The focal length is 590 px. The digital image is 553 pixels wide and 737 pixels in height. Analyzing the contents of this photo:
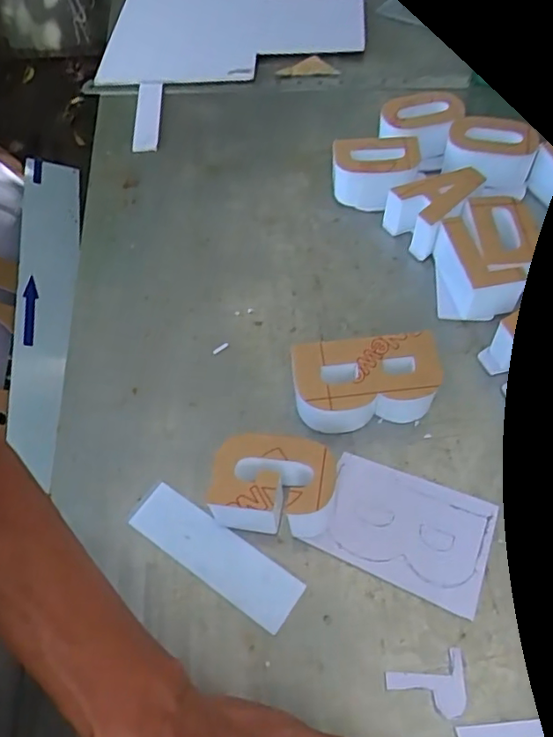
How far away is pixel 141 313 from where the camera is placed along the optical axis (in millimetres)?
543

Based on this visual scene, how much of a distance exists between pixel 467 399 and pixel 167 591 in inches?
10.71

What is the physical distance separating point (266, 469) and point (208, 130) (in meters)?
0.57

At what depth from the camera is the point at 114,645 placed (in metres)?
0.29

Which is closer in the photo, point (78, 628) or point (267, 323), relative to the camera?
point (78, 628)

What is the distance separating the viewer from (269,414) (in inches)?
18.68

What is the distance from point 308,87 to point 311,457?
0.54 m

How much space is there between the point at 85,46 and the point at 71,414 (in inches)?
76.04

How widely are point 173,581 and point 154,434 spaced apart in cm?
11.7

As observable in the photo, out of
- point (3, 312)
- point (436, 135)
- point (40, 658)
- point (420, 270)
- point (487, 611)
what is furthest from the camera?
point (3, 312)

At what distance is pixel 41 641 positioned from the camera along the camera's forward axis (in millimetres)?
277

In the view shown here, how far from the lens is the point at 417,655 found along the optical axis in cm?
37.3

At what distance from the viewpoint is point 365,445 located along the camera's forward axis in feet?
1.49

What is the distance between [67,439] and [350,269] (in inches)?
11.48

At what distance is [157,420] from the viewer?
18.77 inches

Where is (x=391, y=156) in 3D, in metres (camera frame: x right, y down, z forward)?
(0.113, -0.209, 0.578)

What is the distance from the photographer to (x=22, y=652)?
279 mm

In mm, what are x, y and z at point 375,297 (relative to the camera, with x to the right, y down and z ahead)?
(89, -64, 530)

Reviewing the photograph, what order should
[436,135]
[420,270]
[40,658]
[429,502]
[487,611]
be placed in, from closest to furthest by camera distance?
1. [40,658]
2. [487,611]
3. [429,502]
4. [420,270]
5. [436,135]

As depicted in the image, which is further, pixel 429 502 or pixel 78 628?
pixel 429 502

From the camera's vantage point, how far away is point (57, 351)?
56.32 inches

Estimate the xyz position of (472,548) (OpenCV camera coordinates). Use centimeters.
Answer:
(13.5, 12.4, 40.4)

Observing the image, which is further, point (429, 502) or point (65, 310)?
point (65, 310)
